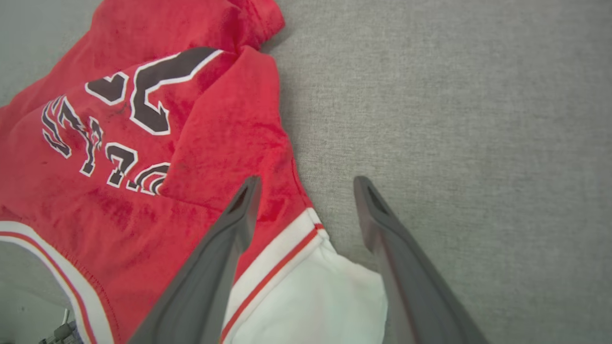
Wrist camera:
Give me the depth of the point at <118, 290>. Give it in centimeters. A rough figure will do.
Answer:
Close to 15 centimeters.
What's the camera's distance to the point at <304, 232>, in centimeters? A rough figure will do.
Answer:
The point at <304, 232> sits about 14 centimeters away.
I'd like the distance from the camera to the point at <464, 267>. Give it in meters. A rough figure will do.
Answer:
Depth: 0.12 meters.
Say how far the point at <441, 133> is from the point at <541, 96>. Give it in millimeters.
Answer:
approx 63 millimeters
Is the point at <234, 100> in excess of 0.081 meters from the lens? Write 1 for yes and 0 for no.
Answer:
1
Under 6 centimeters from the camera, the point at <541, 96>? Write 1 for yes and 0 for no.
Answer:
0
